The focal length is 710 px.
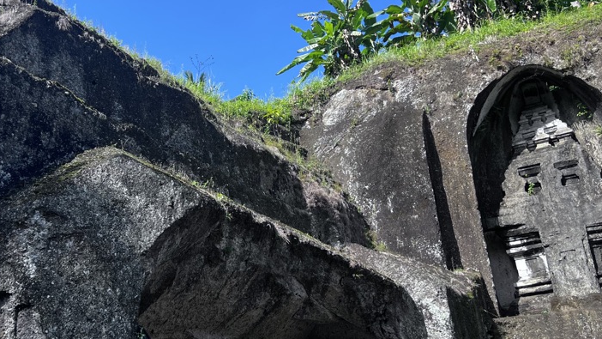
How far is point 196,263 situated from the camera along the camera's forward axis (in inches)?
200

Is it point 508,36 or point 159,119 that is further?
point 508,36

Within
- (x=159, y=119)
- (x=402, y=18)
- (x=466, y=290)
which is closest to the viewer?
(x=159, y=119)

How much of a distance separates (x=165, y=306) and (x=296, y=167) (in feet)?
13.4

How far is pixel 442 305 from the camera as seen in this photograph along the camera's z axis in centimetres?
775

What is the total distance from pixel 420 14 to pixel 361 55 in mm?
1724

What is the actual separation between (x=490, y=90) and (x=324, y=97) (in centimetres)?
264

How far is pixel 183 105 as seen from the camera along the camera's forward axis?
738cm

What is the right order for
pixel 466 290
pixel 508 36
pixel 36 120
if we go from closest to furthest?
pixel 36 120 → pixel 466 290 → pixel 508 36

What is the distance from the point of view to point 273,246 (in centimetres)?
573

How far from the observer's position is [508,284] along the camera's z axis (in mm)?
11807

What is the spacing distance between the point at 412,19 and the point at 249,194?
927cm

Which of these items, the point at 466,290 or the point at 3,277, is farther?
the point at 466,290

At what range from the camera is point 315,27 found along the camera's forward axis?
15.5m

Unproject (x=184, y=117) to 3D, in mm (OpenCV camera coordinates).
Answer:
(-1211, -545, 7310)

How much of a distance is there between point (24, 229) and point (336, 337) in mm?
4016

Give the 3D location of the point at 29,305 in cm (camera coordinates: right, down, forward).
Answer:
(-142, 71, 357)

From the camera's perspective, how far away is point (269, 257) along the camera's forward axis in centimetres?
571

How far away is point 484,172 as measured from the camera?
1224 cm

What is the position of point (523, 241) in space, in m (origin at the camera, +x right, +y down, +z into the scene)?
(3.59, 1.17, 11.68)

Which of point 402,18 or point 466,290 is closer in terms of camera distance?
point 466,290

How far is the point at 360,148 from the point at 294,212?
2.81 metres

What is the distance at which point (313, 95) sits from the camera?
1195cm
